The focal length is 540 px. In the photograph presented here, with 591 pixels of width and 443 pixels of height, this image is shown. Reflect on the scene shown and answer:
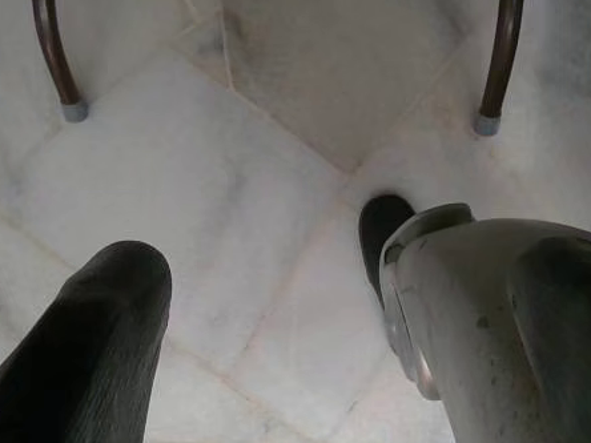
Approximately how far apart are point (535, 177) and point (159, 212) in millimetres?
394

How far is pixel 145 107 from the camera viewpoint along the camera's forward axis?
0.576 m

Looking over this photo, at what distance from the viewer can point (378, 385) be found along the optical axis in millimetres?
583

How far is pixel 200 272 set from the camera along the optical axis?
58.7cm

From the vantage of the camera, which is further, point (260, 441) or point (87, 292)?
point (260, 441)

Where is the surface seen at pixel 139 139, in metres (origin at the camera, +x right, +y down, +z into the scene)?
(-0.165, -0.087, 0.579)

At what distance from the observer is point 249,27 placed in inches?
22.14

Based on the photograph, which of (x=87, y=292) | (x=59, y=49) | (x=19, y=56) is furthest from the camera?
(x=19, y=56)

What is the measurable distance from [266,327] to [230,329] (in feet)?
0.129

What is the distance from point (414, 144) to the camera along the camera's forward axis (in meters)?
0.560

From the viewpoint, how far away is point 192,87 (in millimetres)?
571

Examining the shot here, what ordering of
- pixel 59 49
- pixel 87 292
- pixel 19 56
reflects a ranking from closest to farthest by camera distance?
pixel 87 292, pixel 59 49, pixel 19 56

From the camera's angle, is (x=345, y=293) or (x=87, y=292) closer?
(x=87, y=292)

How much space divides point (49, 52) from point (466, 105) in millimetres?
405

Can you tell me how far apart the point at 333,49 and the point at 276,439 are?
423mm

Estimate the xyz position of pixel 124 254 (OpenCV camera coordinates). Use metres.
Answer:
(-0.030, 0.006, 0.094)

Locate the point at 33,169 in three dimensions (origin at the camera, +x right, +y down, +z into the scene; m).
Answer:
(-0.280, -0.055, 0.587)

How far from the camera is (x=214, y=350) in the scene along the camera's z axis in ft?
1.947

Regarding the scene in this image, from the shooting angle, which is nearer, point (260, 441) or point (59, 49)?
point (59, 49)

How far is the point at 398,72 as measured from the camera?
21.89 inches

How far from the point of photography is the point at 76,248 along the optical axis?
1.941ft

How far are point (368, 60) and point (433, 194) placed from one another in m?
0.152

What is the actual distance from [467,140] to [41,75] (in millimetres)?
446
